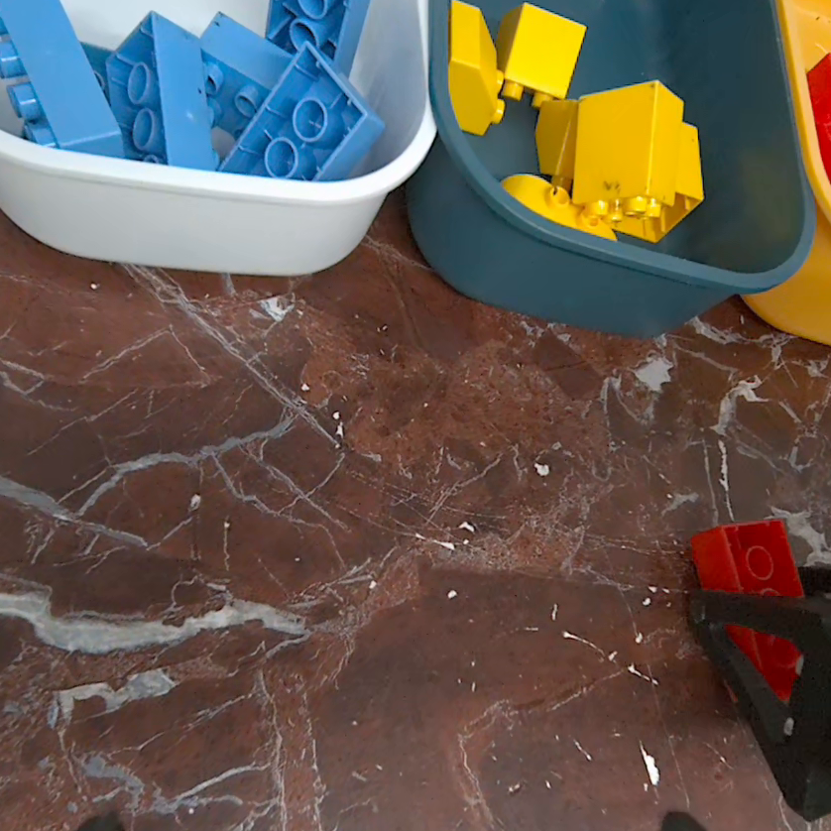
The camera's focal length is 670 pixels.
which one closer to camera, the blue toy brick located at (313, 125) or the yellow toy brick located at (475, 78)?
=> blue toy brick
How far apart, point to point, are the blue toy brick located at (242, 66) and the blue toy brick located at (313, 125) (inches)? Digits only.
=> 1.5
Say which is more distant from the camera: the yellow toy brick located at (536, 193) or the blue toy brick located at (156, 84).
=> yellow toy brick
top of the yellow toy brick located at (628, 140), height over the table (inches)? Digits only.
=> 2.6
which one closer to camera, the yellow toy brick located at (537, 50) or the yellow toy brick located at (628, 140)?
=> yellow toy brick located at (628, 140)
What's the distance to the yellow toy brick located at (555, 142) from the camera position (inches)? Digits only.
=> 11.9
